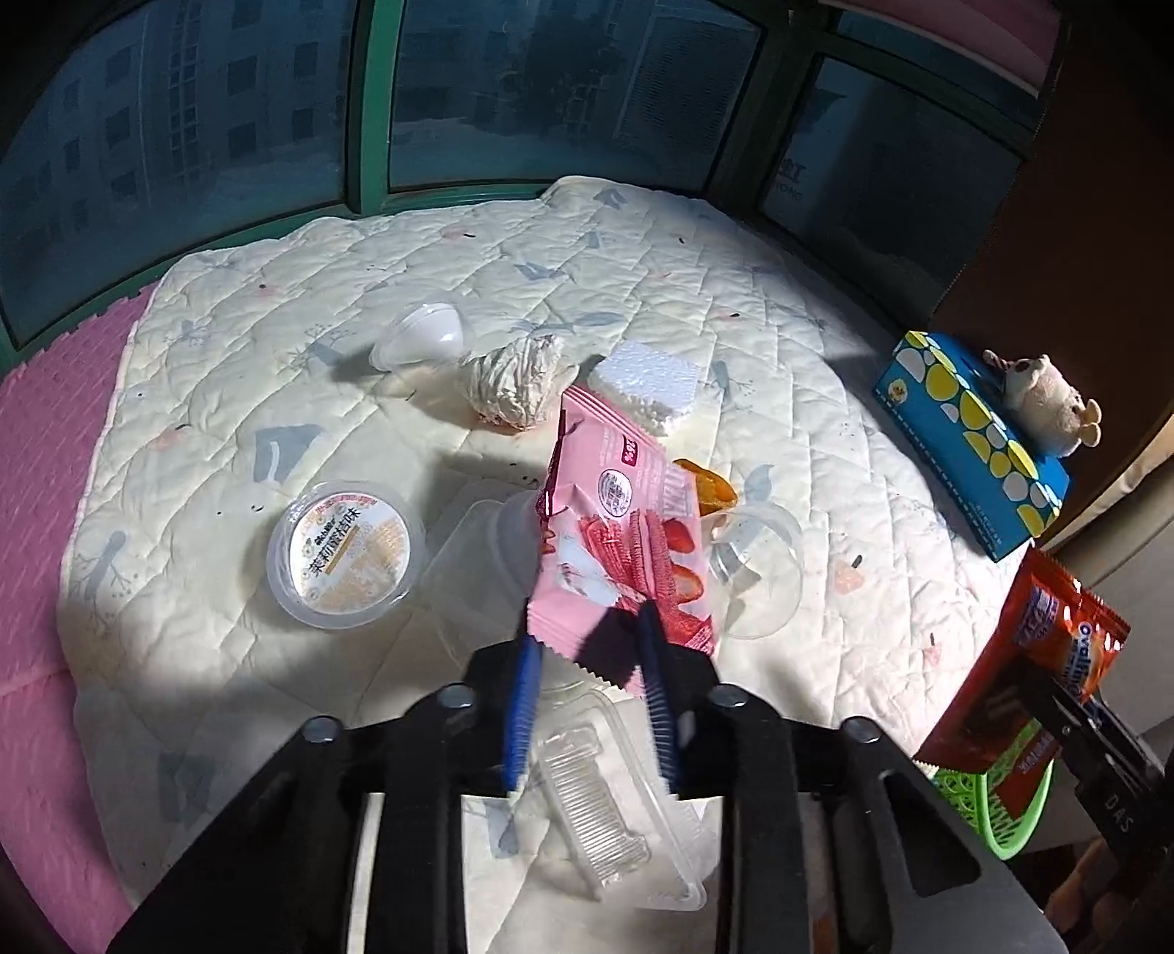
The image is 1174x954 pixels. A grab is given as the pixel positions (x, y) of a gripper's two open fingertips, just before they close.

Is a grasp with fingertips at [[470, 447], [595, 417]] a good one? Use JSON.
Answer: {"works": false, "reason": "misses"}

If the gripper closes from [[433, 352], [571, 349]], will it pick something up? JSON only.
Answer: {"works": false, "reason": "misses"}

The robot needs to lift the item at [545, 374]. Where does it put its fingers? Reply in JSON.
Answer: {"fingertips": [[457, 420], [562, 363]]}

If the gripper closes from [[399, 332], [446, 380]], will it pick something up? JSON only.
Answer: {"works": true}

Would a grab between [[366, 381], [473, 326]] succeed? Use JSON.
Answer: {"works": true}

